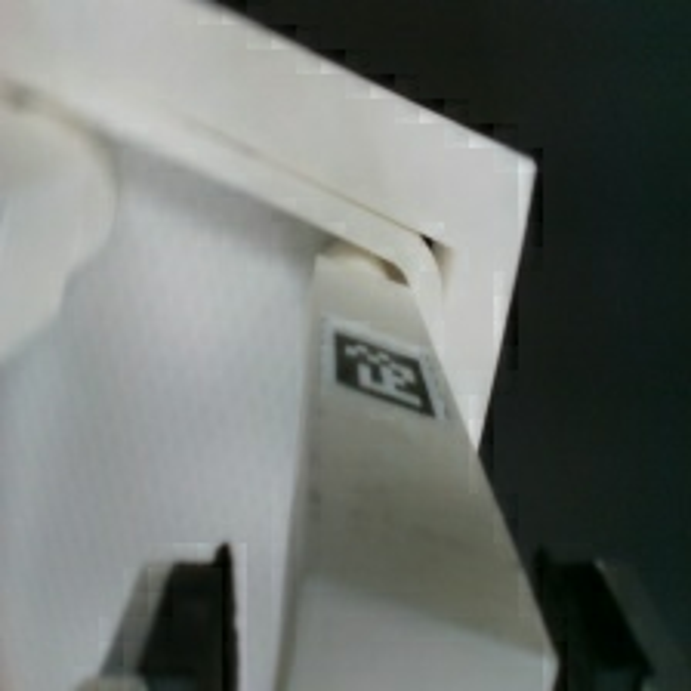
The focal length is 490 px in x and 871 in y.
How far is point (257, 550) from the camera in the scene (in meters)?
0.195

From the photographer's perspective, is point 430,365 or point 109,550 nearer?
point 430,365

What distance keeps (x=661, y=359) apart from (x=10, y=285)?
0.708 ft

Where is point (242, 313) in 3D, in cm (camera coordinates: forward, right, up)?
(17.9, -4.0, 0.6)

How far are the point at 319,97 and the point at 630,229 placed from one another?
120 millimetres

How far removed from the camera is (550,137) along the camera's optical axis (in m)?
0.174

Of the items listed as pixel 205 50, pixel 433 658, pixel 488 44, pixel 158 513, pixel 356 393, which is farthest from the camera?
pixel 158 513

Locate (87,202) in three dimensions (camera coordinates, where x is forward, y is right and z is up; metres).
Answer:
(0.151, -0.081, 0.024)

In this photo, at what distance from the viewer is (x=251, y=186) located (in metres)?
0.146

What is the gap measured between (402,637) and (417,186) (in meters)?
0.097

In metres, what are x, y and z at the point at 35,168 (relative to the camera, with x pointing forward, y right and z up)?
(0.125, -0.081, 0.025)

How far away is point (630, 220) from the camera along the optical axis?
0.180 meters

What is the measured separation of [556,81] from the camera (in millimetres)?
171

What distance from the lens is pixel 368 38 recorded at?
0.167 meters

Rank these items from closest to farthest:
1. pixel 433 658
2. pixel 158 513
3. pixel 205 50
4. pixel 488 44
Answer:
1. pixel 433 658
2. pixel 205 50
3. pixel 488 44
4. pixel 158 513

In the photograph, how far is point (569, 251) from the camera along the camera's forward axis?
0.182m

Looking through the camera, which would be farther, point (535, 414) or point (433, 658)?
point (535, 414)

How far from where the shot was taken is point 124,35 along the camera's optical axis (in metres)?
0.139

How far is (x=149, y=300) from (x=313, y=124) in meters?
0.076

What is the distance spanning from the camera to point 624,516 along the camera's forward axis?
0.200m

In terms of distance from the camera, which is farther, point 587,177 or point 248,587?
point 248,587

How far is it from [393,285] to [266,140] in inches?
1.79

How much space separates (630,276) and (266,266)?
0.446ft
